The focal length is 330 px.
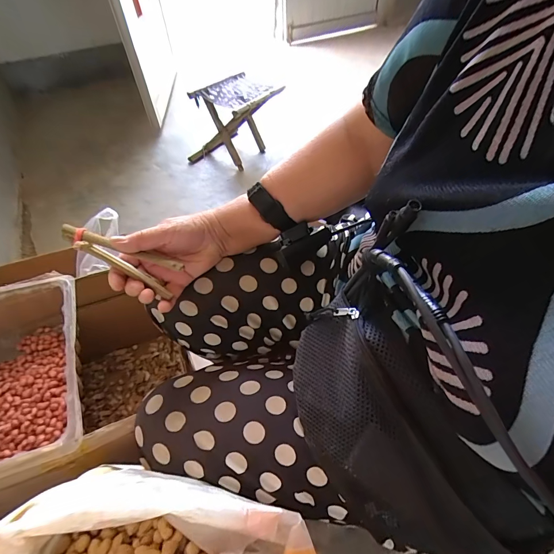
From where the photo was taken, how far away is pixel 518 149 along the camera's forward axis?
18.1 cm

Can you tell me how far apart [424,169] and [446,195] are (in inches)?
1.21

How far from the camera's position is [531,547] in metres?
0.25

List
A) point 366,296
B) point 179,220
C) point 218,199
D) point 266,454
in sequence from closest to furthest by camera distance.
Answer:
1. point 366,296
2. point 266,454
3. point 179,220
4. point 218,199

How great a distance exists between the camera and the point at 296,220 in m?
0.40

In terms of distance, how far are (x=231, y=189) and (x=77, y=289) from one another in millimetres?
822

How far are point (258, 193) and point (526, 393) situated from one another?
0.31m

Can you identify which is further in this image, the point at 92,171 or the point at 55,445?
the point at 92,171

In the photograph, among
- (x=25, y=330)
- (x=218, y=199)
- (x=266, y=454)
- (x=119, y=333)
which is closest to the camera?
(x=266, y=454)

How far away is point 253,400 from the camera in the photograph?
14.66 inches

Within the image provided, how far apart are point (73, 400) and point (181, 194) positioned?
986 millimetres

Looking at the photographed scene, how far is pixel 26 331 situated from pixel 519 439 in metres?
0.81

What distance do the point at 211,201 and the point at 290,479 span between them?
3.655 feet

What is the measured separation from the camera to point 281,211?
39.2cm

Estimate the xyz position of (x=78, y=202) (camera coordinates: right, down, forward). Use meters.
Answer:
(-0.759, -0.287, 1.276)

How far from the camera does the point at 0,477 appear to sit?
43.4cm

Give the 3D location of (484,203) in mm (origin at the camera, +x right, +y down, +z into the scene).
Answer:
(114, -40, 183)

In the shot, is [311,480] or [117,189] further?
[117,189]

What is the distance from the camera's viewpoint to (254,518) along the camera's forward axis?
293 mm

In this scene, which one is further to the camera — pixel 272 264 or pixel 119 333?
pixel 119 333

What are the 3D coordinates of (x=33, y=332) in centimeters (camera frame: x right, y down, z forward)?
(-49.8, 11.3, 68.2)

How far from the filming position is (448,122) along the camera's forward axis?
214 mm

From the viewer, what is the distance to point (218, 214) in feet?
1.33
